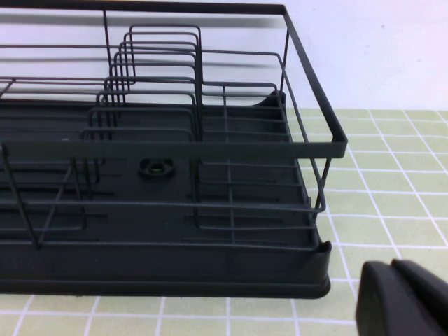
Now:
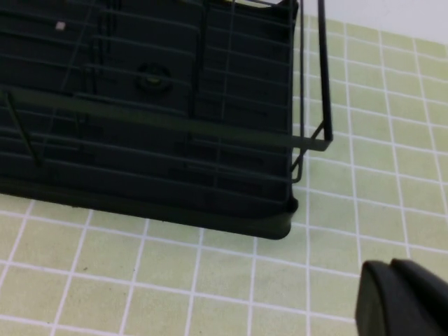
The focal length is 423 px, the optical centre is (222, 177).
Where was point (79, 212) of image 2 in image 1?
[84, 300]
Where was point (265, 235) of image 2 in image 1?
[303, 295]
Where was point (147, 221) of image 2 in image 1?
[163, 299]
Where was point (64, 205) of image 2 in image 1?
[67, 295]
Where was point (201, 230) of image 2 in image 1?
[228, 300]
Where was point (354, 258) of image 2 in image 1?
hidden
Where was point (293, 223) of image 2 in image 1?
[332, 279]
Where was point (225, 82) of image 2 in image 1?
[227, 163]
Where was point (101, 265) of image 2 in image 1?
out of view
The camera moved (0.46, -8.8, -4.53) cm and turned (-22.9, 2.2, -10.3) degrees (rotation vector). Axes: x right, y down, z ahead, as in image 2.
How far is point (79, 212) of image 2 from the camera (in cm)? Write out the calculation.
In image 1: (84, 300)
Lens distortion: small
With the camera's turn undone = (84, 300) rotated by (22.9, -2.2, 10.3) degrees = (65, 101)
Shift in y = 101 - 212 = -111 px
Pixels from centre = 101 - 177 = -76 px
Depth = (focal length * move down - pixels from centre * move ahead) / shift = (423 * (-8.8) - (-76) * (-4.53)) / (-111) = (-3722.4 - 344.28) / (-111) = -4066.68 / (-111) = 36.6 cm
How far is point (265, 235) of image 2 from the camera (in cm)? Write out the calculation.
In image 1: (303, 295)
Lens distortion: small
With the camera's turn undone = (303, 295) rotated by (22.9, -2.2, 10.3) degrees = (277, 134)
Shift in y = 134 - 235 = -101 px
Pixels from centre = 134 - 177 = -43 px
Depth = (focal length * move down - pixels from centre * move ahead) / shift = (423 * (-8.8) - (-43) * (-4.53)) / (-101) = (-3722.4 - 194.79) / (-101) = -3917.19 / (-101) = 38.8 cm
